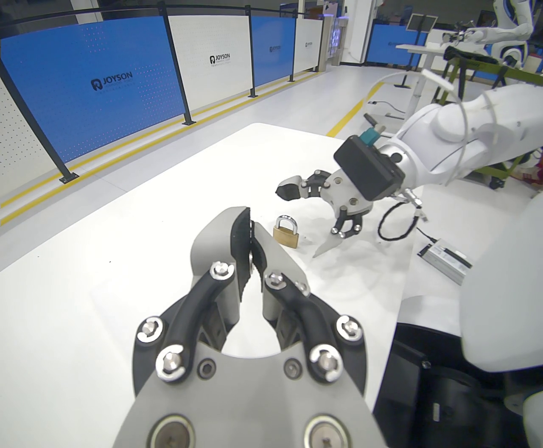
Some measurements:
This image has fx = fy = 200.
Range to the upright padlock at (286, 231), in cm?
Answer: I'd say 34.2 cm.
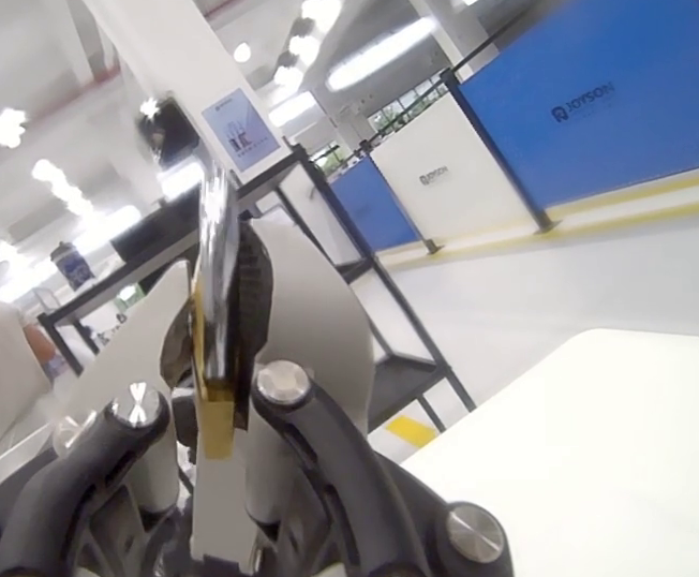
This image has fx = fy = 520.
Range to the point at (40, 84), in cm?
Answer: I'd say 451.3 cm.
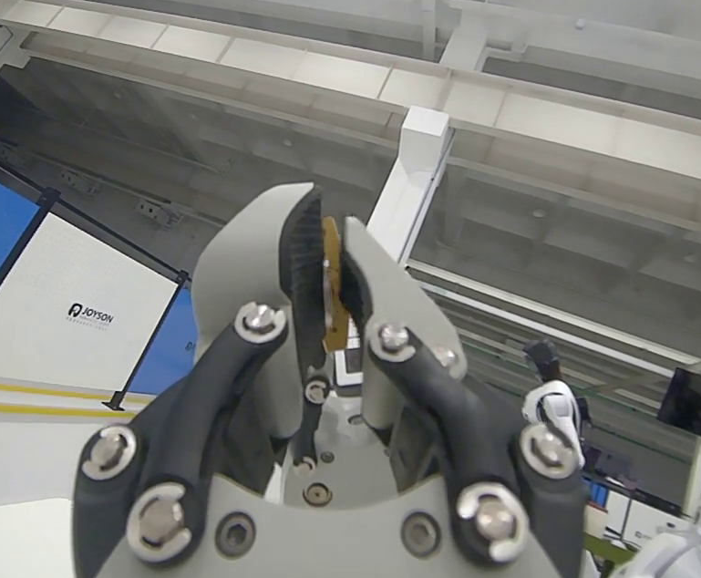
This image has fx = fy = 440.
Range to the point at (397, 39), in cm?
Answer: I'd say 809.3 cm.
